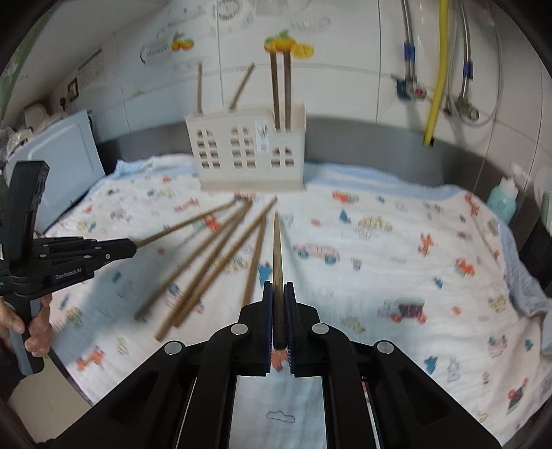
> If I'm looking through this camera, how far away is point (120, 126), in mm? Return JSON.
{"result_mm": 462}
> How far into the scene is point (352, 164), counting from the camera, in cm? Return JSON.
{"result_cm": 41.0}
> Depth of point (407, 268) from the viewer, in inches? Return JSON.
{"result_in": 8.7}
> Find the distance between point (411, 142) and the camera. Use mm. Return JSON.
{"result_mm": 342}
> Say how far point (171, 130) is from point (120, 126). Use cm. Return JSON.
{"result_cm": 23.8}
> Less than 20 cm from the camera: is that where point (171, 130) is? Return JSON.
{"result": false}
